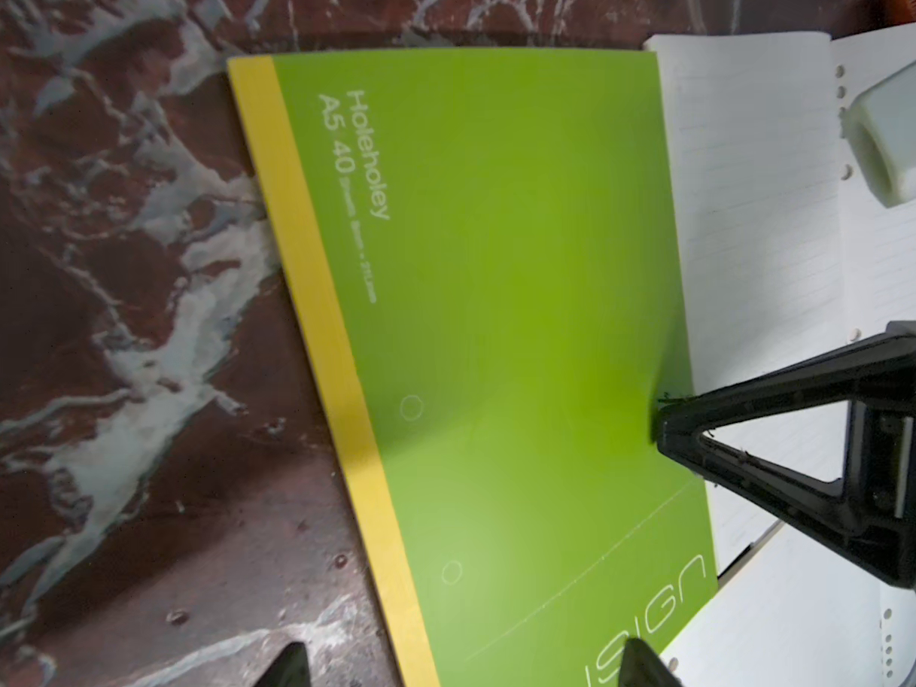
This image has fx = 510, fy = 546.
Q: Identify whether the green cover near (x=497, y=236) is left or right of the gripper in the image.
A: I'm going with right.
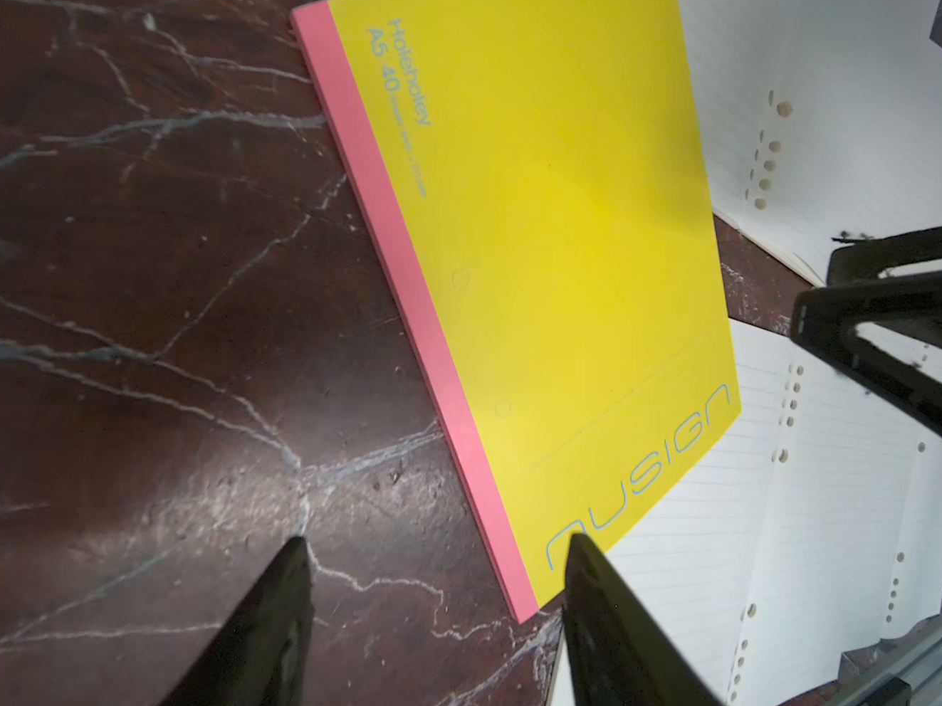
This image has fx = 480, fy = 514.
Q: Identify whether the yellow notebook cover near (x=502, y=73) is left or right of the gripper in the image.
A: I'm going with right.
